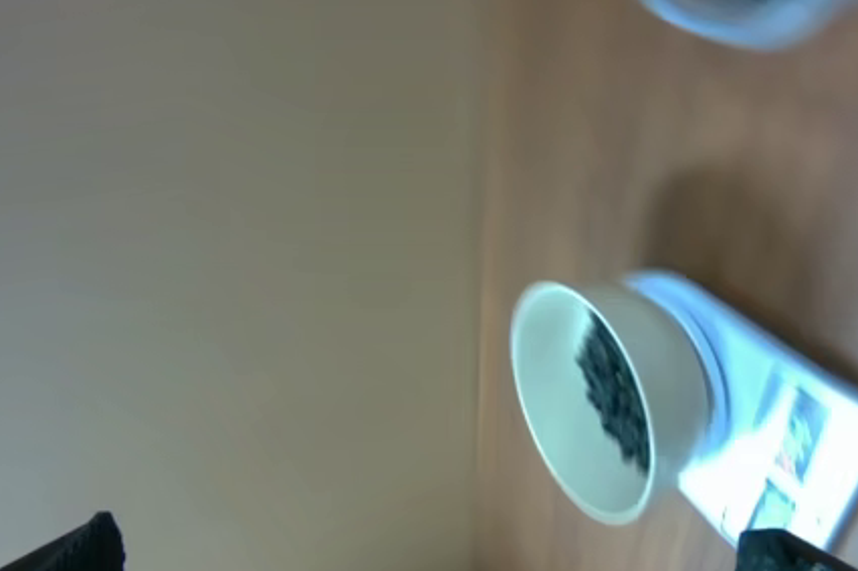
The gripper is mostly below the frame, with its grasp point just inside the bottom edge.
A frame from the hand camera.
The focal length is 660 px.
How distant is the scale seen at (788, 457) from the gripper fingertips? 370 mm
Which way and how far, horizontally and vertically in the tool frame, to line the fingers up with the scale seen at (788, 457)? 211 mm right, 169 mm down
